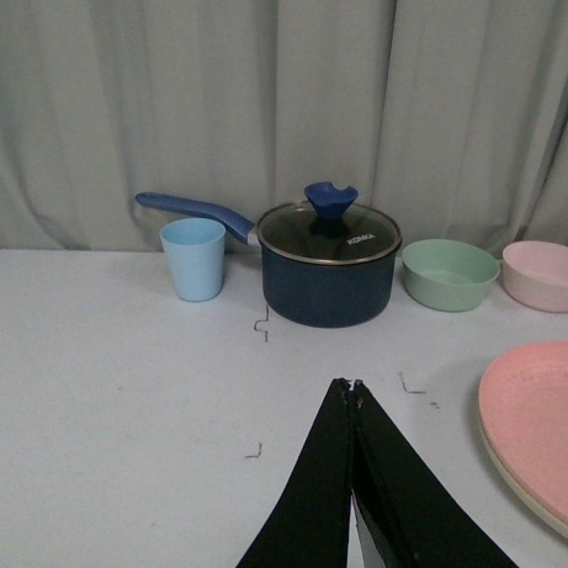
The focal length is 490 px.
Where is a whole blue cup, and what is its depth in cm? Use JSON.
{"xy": [203, 260], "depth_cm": 57.7}
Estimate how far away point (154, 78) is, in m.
0.555
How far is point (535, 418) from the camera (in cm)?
43.1
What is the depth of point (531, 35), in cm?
53.6
